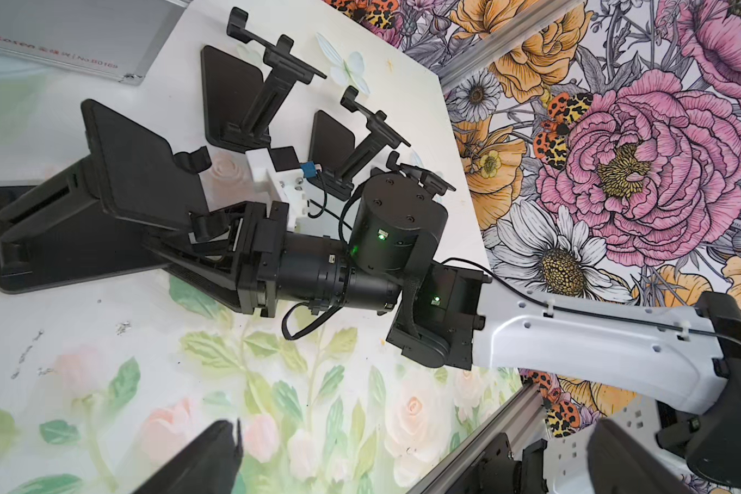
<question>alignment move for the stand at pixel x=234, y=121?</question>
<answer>Needs 8.0 inches left and 0.4 inches up to point at the stand at pixel x=234, y=121.</answer>
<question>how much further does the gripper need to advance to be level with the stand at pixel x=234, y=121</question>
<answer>Looks like 14.0 inches.</answer>
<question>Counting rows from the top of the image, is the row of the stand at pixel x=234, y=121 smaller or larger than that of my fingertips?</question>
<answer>The row number is smaller for the stand at pixel x=234, y=121.</answer>
